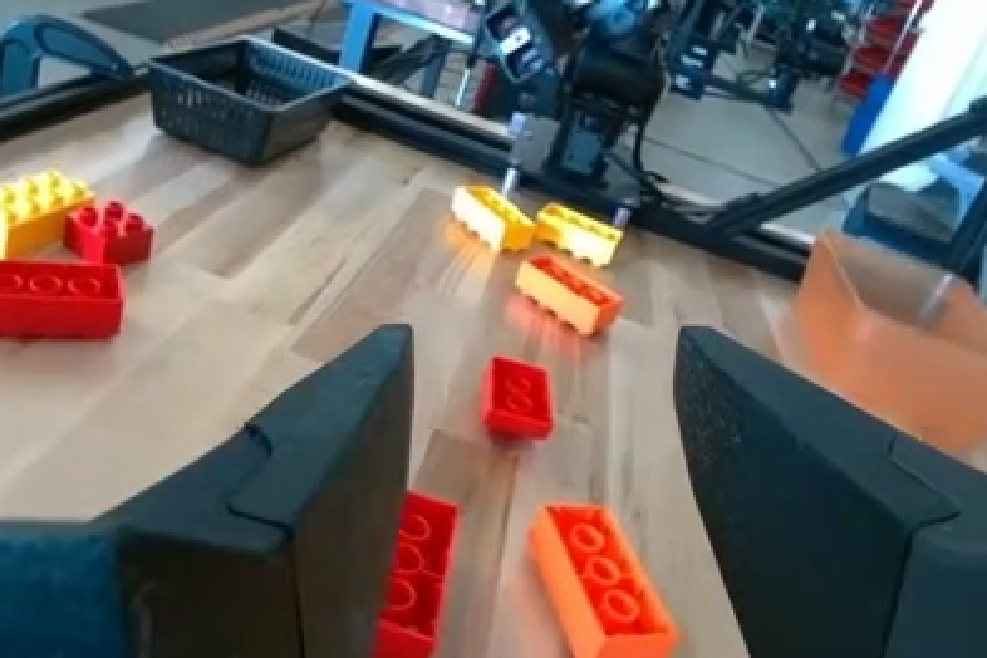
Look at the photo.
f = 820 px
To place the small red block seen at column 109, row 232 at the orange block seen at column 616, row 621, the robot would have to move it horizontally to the right in the image.
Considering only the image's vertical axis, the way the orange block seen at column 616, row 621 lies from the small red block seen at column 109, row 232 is down.
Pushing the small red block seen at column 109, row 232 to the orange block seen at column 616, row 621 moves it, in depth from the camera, closer
